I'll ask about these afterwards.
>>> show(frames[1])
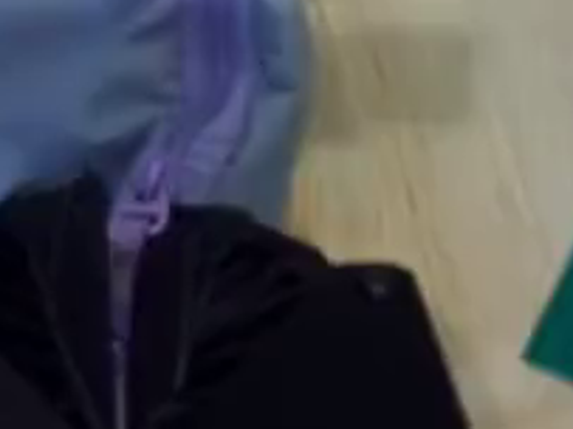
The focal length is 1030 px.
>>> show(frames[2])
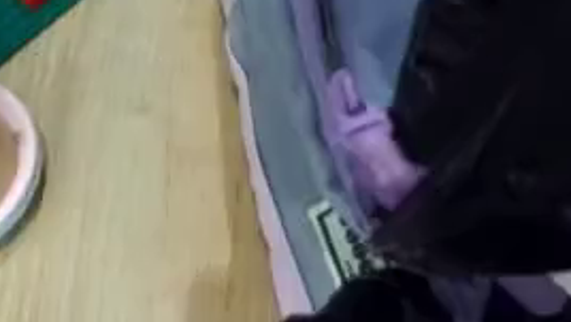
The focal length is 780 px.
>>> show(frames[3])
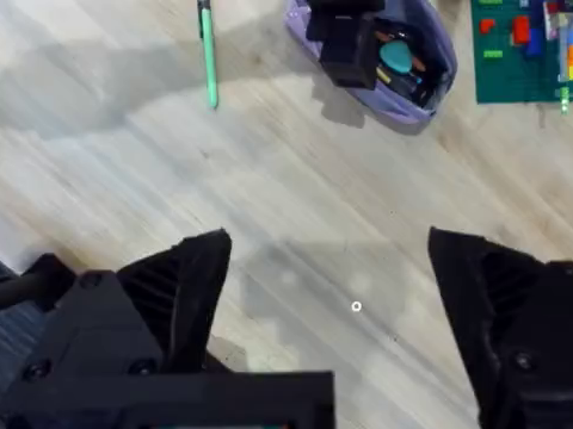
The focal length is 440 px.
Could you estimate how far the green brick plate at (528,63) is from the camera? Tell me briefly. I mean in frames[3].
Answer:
I'd say 54.4 centimetres.
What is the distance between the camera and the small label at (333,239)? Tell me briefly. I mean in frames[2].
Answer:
Depth: 20.5 centimetres.
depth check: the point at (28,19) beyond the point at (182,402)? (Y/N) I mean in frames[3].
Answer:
Y
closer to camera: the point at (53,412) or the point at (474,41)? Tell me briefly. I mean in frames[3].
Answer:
The point at (53,412) is closer.
